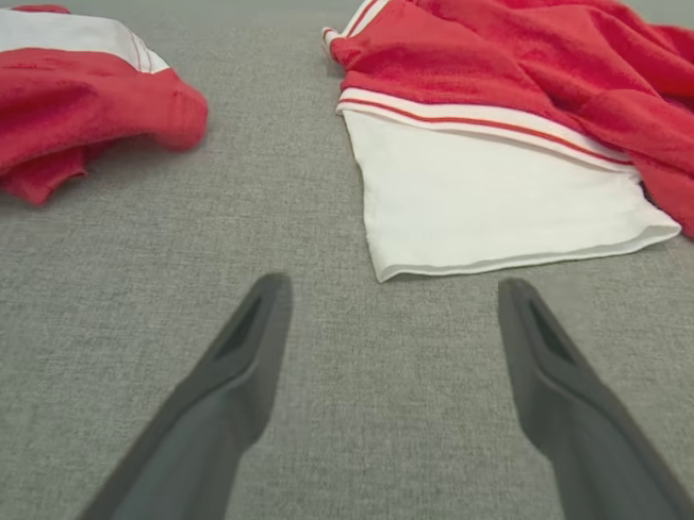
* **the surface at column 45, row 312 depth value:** 187 mm.
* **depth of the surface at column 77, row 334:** 182 mm.
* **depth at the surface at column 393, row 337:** 186 mm.
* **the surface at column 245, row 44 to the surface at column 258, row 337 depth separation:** 259 mm.
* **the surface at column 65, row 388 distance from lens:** 169 mm.
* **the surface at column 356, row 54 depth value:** 306 mm.
